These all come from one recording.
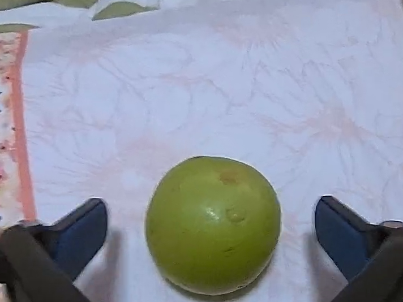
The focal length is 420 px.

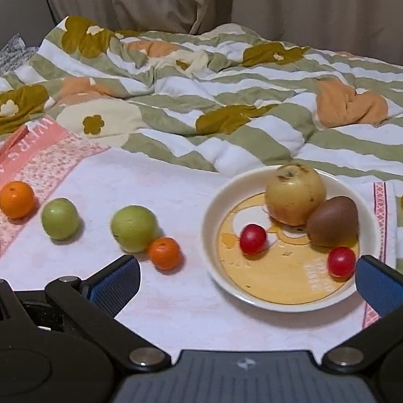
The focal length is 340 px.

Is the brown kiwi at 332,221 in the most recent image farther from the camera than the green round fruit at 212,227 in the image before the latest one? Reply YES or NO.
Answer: YES
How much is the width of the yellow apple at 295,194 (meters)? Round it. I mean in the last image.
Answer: ~0.06 m
